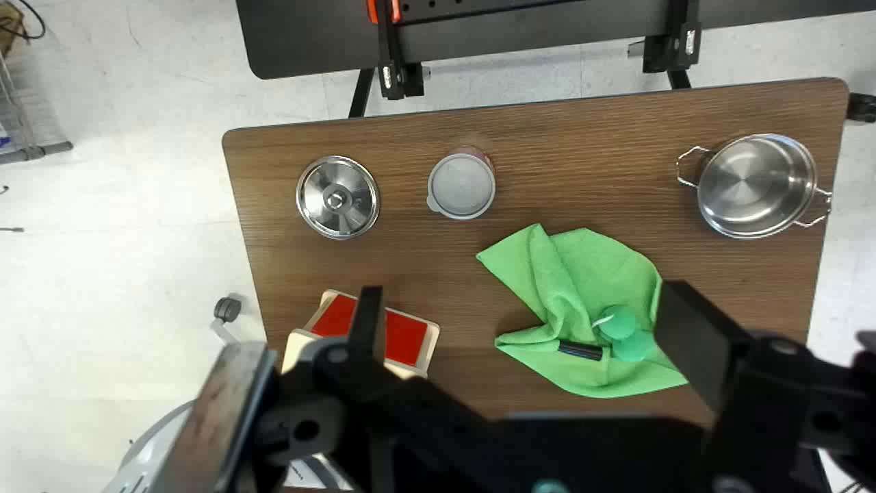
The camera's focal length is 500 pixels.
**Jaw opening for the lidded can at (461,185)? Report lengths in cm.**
6.9 cm.

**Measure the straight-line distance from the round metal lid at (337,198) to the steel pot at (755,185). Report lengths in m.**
0.442 m.

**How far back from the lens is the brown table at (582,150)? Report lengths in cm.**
52.5 cm.

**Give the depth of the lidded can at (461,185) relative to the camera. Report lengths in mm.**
509 mm.

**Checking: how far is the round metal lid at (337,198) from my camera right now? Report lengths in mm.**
587 mm.

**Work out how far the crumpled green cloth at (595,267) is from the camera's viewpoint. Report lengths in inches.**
22.2 in.

